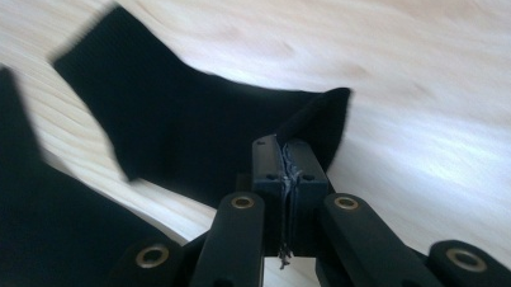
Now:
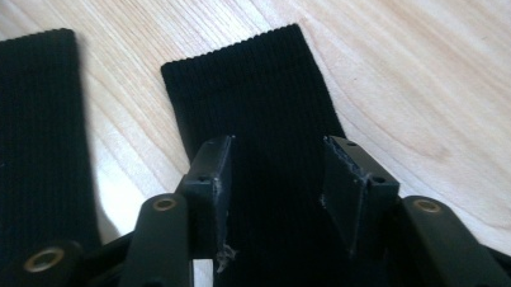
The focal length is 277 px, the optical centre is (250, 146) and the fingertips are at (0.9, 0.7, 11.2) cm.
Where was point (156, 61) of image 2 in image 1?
[41, 52]
